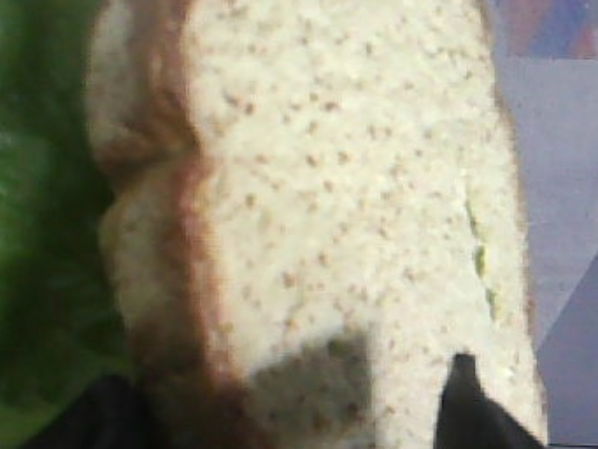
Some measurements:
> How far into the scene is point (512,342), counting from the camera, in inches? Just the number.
7.2
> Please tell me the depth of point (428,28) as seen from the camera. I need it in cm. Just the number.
15.5
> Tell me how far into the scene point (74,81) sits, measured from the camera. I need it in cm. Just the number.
14.2
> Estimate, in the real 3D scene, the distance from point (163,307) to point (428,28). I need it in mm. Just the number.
75
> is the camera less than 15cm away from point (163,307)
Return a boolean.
true
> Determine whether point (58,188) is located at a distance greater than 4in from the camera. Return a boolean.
true
